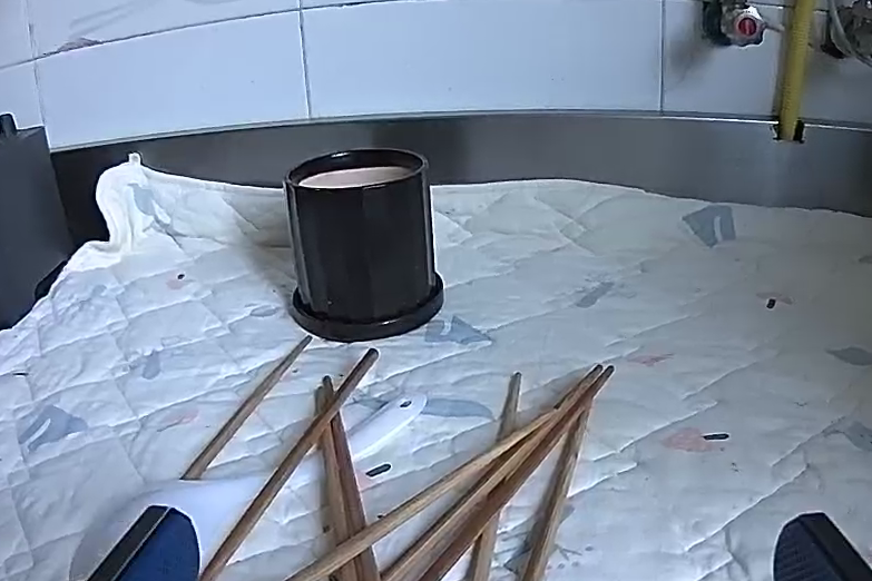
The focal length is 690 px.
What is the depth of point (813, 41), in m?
0.541
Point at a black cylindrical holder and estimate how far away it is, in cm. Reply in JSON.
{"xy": [356, 207], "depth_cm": 42.7}
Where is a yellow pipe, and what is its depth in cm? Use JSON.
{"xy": [796, 46], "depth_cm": 53.2}
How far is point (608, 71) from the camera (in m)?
0.579
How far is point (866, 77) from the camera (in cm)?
55.1
